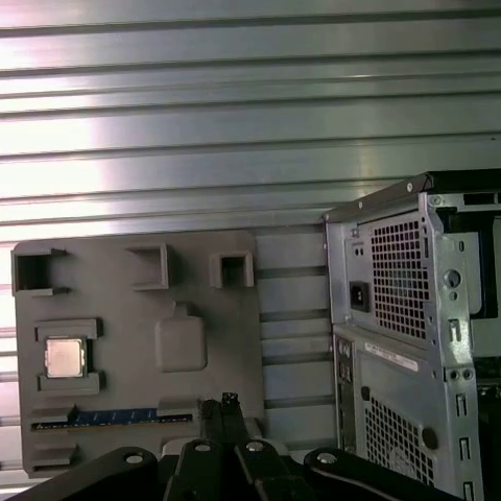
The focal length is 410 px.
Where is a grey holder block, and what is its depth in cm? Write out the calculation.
Position in the image: (232, 268)
Edges: (210, 271), (253, 268)
Span in pixels = √((253 - 210)² + (271 - 268)²) = 43 px
Actual span ≈ 3.6 cm
Depth = focal length × actual span / span in pixels = 410 × 3.6 / 43 = 34.3 cm
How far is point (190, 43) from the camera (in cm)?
39.1
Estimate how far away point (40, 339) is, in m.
0.364
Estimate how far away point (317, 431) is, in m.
0.379
